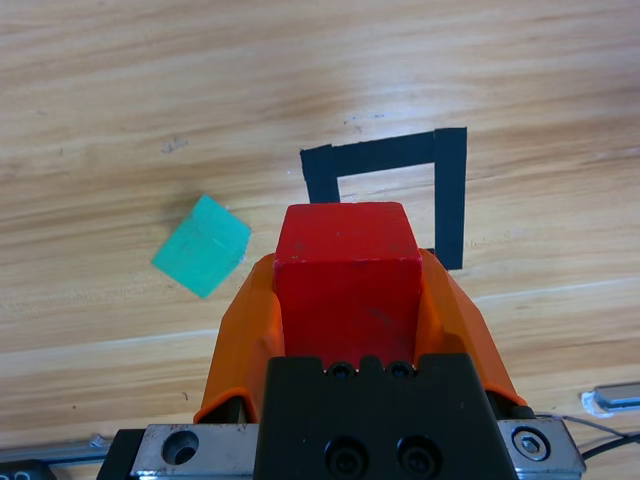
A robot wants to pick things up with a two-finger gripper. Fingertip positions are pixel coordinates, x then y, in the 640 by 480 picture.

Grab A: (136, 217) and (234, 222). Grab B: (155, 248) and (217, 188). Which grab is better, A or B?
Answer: B

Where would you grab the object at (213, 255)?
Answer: [[168, 208], [245, 265]]

